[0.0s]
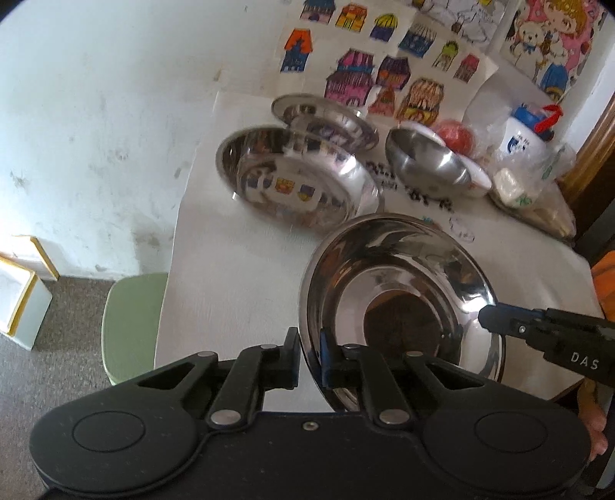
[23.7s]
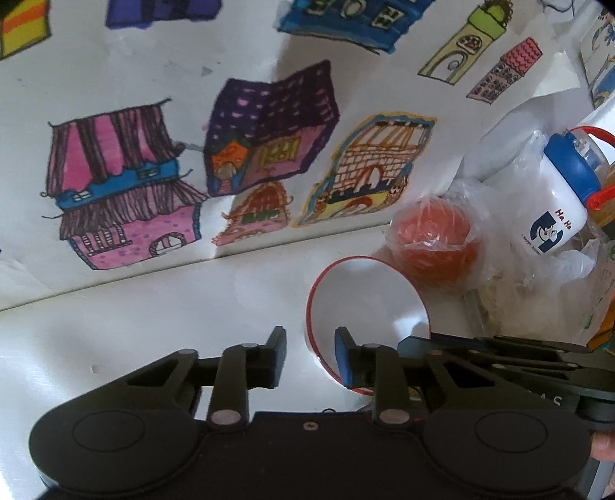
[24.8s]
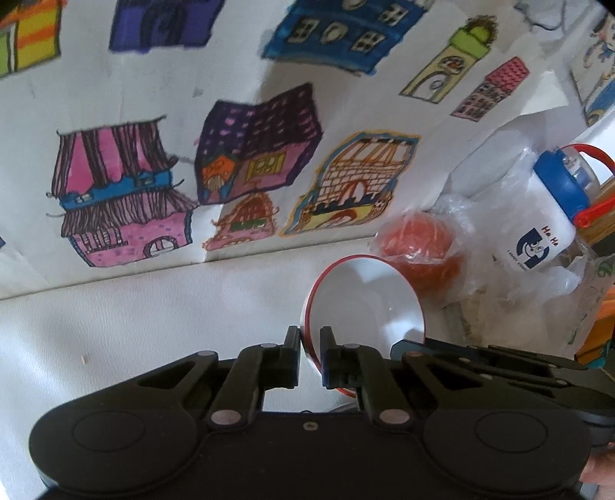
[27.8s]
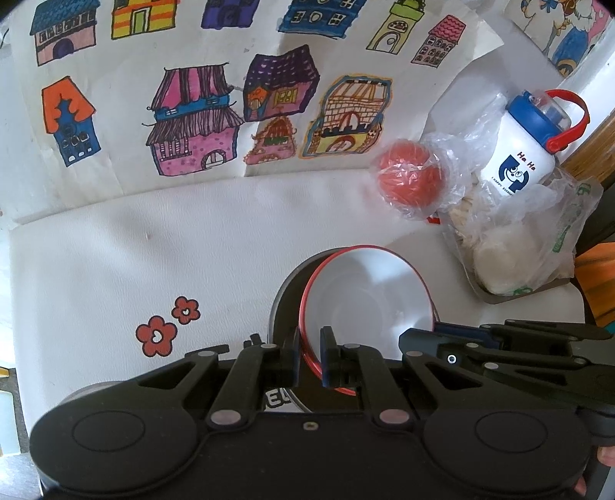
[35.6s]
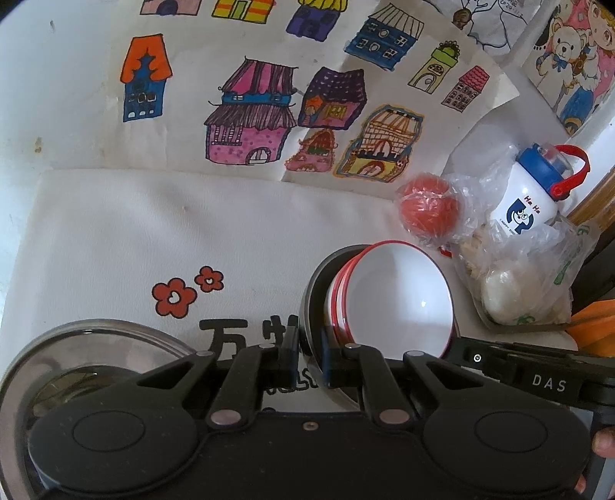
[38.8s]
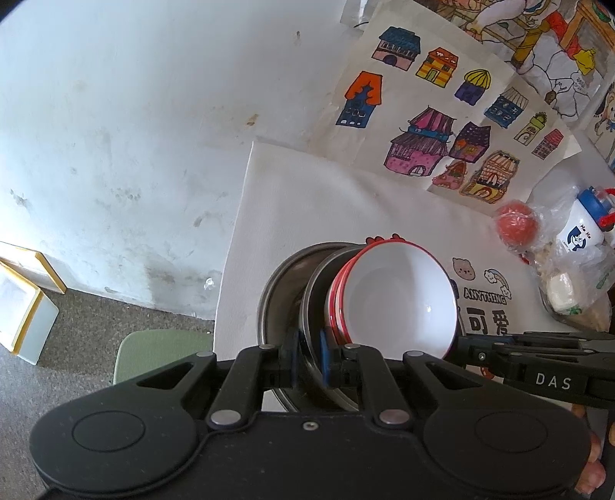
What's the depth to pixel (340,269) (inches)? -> roughly 6.7 in
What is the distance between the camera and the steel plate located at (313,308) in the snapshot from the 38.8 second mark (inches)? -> roughly 6.2 in
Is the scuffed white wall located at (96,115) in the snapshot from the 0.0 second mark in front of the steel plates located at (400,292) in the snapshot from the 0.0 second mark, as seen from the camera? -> nope
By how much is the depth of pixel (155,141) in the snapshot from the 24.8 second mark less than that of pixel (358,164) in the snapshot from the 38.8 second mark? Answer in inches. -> 10.8 in
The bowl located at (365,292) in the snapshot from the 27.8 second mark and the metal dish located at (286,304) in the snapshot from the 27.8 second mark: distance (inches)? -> roughly 2.0 in
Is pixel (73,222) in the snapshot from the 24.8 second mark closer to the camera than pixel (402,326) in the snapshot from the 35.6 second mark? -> yep
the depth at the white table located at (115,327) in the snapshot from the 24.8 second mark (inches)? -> roughly 5.9 in
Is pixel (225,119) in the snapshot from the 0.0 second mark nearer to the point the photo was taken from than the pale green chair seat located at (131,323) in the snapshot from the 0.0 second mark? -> yep
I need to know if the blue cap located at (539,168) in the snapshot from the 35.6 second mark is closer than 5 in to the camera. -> nope
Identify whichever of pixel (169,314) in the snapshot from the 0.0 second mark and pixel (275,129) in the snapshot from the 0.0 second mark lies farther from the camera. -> pixel (275,129) in the snapshot from the 0.0 second mark
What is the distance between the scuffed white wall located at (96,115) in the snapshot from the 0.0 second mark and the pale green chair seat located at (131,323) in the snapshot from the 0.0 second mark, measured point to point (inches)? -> roughly 15.5 in
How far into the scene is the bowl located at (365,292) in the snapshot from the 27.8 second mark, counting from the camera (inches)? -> roughly 7.0 in
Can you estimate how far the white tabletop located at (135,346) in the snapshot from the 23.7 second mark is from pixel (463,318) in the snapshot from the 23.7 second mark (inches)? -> roughly 10.6 in
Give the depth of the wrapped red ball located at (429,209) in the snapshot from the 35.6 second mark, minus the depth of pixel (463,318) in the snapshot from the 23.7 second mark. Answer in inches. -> 1.6 in
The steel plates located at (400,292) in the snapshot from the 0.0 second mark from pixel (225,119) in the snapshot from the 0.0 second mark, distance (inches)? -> roughly 12.5 in
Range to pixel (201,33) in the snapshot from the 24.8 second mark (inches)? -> roughly 2.4 in
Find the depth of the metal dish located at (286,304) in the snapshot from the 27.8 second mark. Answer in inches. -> roughly 6.6 in
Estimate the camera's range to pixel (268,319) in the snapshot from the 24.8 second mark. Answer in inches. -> roughly 7.7 in
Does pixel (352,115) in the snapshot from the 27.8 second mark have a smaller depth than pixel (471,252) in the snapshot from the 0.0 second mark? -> yep
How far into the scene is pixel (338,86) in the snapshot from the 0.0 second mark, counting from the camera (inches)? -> roughly 16.1 in
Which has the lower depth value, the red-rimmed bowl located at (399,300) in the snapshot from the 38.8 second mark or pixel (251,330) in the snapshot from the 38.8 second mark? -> the red-rimmed bowl located at (399,300) in the snapshot from the 38.8 second mark
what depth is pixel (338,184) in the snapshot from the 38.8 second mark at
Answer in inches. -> roughly 13.2 in
